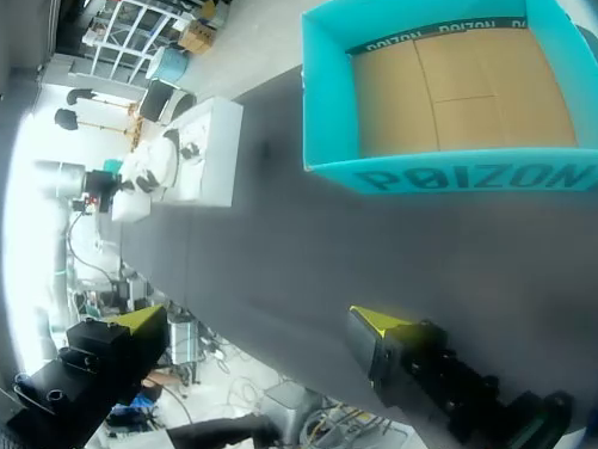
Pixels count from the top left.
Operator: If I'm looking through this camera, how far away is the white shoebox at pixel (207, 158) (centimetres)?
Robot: 57.7 cm
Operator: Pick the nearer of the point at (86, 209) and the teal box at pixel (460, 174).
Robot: the teal box at pixel (460, 174)
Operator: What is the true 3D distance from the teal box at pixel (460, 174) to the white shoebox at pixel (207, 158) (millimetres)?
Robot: 542 mm
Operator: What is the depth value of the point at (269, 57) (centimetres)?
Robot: 179.1 cm
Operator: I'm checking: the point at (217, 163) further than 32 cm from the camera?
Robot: yes
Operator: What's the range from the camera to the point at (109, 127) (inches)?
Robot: 129.8 in
